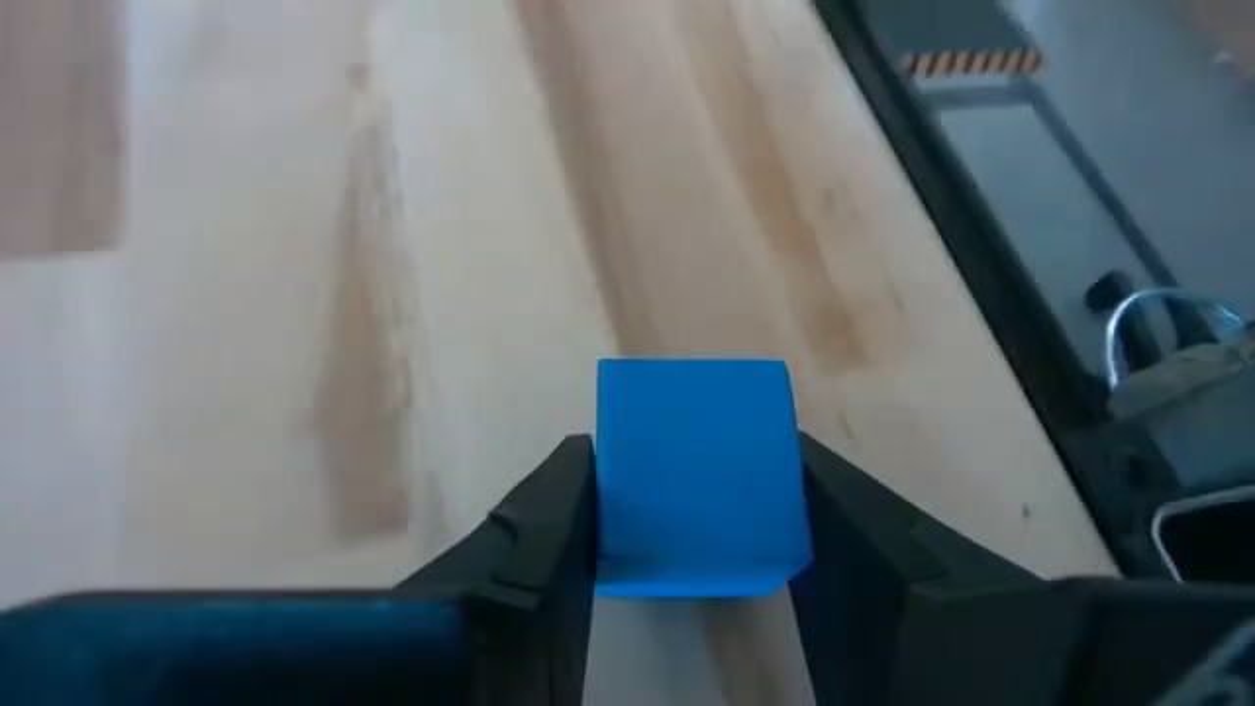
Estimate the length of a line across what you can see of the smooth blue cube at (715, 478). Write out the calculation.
Real size: about 2.9 cm
Opposite edges: (597, 478), (801, 478)
Apparent size = 801 - 597 = 204 px
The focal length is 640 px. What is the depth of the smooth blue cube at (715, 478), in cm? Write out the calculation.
Depth = focal length * real size / apparent size = 640 * 2.9 / 204 = 9.1 cm
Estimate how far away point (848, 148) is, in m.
0.175
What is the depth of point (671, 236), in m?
0.149
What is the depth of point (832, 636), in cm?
7.9
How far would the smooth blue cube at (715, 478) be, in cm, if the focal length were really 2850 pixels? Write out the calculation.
Depth = focal length * real size / apparent size = 2850 * 2.9 / 204 = 40.5 cm
